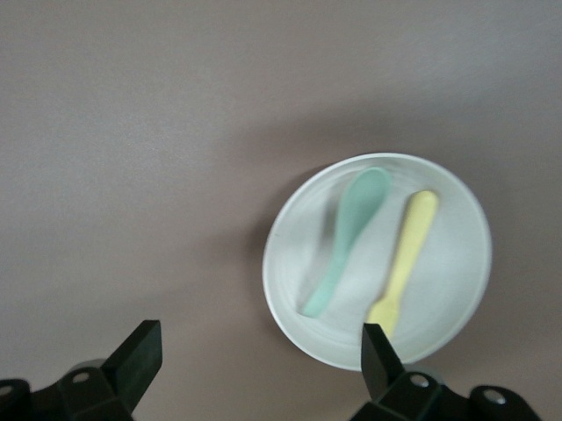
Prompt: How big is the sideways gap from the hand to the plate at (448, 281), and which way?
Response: Close to 166 millimeters to the right.

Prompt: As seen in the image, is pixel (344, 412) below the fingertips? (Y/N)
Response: Y.

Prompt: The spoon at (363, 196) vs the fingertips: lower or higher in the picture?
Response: The spoon at (363, 196) is higher in the picture.

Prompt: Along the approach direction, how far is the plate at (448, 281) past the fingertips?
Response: Roughly 155 millimeters.

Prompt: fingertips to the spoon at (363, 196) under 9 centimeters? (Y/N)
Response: N

